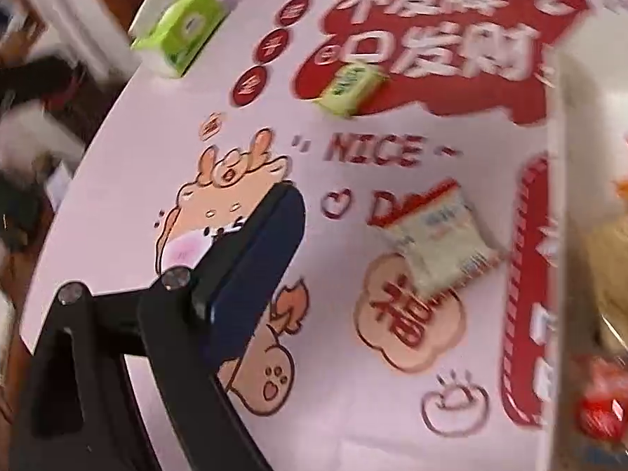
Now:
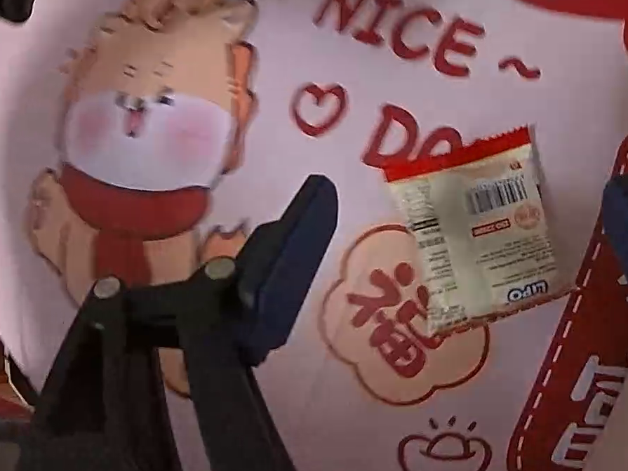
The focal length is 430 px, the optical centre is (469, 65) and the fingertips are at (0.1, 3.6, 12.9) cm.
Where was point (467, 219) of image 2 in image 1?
[427, 233]
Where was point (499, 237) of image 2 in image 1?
[448, 237]
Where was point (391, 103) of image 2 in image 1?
[378, 190]
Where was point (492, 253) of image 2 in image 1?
[445, 247]
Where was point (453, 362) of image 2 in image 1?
[443, 328]
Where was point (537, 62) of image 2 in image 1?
[458, 145]
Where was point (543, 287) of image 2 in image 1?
[480, 258]
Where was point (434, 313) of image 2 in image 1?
[422, 297]
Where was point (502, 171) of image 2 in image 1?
[443, 204]
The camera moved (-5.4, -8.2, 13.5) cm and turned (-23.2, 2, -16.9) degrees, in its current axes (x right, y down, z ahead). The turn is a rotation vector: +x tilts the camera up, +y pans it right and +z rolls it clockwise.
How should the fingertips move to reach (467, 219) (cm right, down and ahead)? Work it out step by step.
In image 1: (427, 233)
Lens distortion: small
Without the rotation = (427, 233) rotated by (23.2, -2, 16.9) degrees = (395, 34)
Parallax in y = 34 − 219 = -185 px
Pixels from centre = 34 − 65 = -31 px
Depth = (focal length × move down − pixels from centre × move ahead) ÷ parallax = (430 × (-8.2) − (-31) × 13.5) ÷ (-185) = (-3526 − (-418.5)) ÷ (-185) = -3107.5 ÷ (-185) = 16.8 cm
Right of the camera ≈ -0.1 cm
Down from the camera ≈ 6.3 cm
Offset = (right, down, depth) − fingertips = (-0.1, 6.3, 16.8) − (0.1, 3.6, 12.9) = (-0.2, 2.7, 3.9) cm
If I closed now, would that point be between the fingertips? no
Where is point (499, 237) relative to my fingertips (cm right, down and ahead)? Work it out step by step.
In image 1: (448, 237)
Lens distortion: small
Without the rotation = (448, 237) rotated by (23.2, -2, 16.9) degrees = (414, 43)
Parallax in y = 43 − 237 = -194 px
Pixels from centre = 43 − 65 = -22 px
Depth = (focal length × move down − pixels from centre × move ahead) ÷ parallax = (430 × (-8.2) − (-22) × 13.5) ÷ (-194) = (-3526 − (-297)) ÷ (-194) = -3229 ÷ (-194) = 16.6 cm
Right of the camera ≈ 1.3 cm
Down from the camera ≈ 7.0 cm
Offset = (right, down, depth) − fingertips = (1.3, 7.0, 16.6) − (0.1, 3.6, 12.9) = (1.2, 3.4, 3.7) cm
If I closed now, would that point be between the fingertips? no
